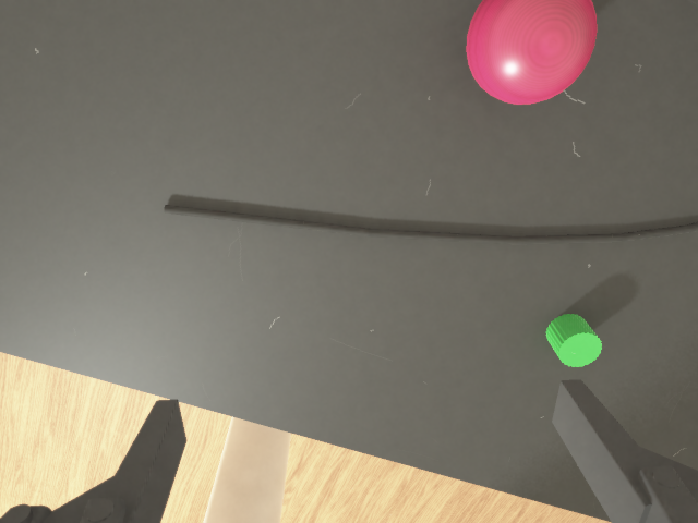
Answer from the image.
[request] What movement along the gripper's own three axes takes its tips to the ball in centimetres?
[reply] right 5.0; up 8.4; forward 5.6
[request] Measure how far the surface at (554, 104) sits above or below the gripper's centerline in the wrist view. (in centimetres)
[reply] up 6.3
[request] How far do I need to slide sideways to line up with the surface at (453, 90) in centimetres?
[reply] right 3.9
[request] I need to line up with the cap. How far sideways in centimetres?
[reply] right 10.0
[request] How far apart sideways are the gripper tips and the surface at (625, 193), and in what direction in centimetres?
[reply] right 11.5
